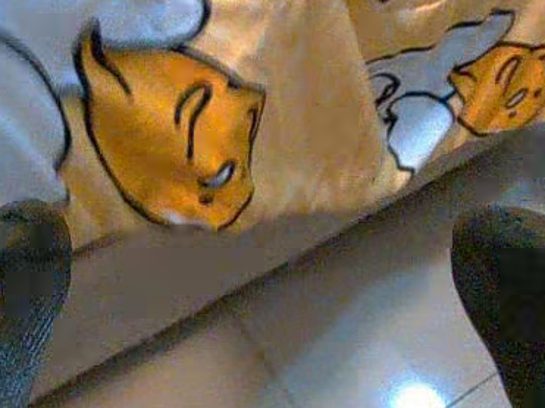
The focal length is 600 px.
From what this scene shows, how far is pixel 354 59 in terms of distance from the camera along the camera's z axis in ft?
1.534

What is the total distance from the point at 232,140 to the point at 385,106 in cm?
22.6

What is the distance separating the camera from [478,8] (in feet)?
1.930

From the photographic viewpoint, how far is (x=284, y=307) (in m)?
0.835

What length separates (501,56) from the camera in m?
0.660

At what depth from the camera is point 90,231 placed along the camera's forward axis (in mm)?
463

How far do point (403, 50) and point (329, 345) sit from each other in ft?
1.366

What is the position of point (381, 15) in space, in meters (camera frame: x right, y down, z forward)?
(0.093, -0.164, 0.515)

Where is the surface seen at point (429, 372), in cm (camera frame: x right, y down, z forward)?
(20.0, 21.5, 79.7)

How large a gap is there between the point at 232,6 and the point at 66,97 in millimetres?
128

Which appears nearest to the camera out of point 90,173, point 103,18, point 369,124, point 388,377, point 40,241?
point 40,241

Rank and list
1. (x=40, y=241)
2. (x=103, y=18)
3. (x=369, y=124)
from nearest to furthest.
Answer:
(x=40, y=241), (x=103, y=18), (x=369, y=124)

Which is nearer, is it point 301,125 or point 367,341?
point 301,125

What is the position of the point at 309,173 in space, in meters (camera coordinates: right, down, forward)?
(0.030, -0.026, 0.507)

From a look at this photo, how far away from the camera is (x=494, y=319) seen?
96 millimetres

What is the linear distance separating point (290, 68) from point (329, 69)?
3.9cm

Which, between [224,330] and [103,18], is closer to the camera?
[103,18]

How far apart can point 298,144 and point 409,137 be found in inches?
8.70

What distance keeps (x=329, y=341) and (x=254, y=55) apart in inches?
19.70

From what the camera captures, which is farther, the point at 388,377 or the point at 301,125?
the point at 388,377

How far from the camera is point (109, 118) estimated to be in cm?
39.3

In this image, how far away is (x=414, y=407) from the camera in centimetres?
77.2

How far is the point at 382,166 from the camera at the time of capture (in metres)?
0.579
